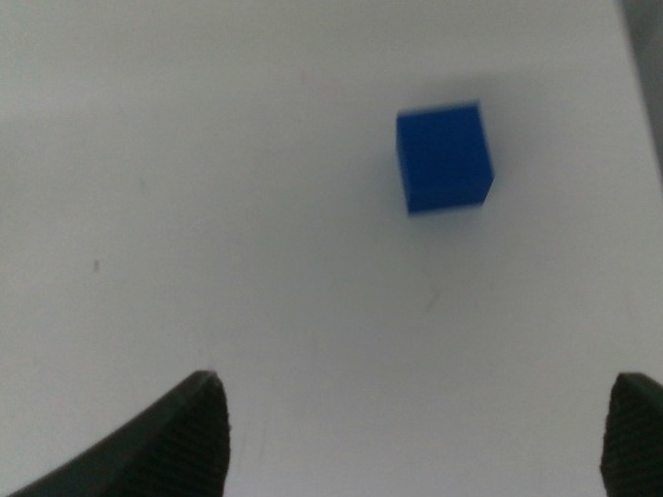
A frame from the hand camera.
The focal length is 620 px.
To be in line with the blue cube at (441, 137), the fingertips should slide 1.1 inches right.
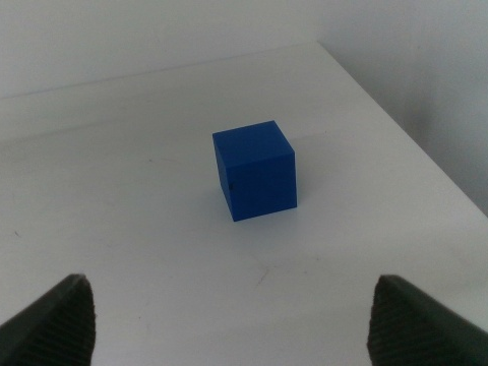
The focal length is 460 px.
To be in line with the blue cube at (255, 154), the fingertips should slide 1.1 inches right.
